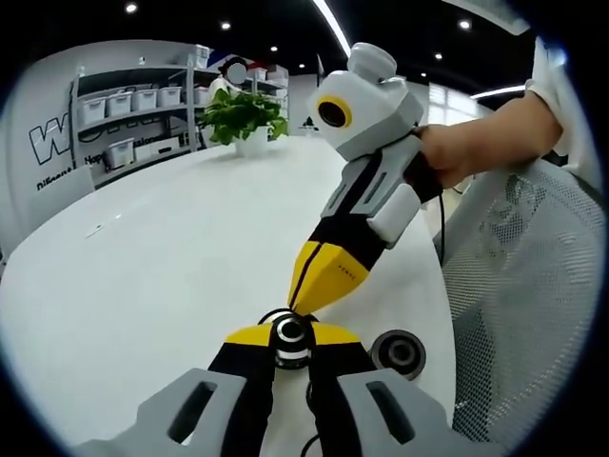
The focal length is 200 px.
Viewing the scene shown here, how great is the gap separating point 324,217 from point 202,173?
1.796 feet

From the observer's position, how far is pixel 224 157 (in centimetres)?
78.7

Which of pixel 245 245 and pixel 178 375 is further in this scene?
pixel 245 245

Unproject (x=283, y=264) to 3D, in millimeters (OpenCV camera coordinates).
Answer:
(-18, 34, 210)

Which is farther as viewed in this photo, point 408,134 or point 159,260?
point 159,260

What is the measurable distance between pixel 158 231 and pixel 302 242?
0.224 metres

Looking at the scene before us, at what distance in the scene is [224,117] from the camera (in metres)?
0.647

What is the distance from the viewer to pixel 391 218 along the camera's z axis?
0.337ft

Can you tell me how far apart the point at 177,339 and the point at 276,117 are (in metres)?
0.807

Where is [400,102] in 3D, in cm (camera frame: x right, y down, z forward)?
(6.4, -8.3, 9.7)

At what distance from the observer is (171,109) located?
160.4 cm

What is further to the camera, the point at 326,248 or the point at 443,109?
the point at 443,109

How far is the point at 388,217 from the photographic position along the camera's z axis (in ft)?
0.336

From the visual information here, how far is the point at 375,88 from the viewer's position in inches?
3.88

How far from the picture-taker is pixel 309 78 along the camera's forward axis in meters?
4.519

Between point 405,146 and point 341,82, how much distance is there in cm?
6.0

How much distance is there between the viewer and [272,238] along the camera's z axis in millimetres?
253
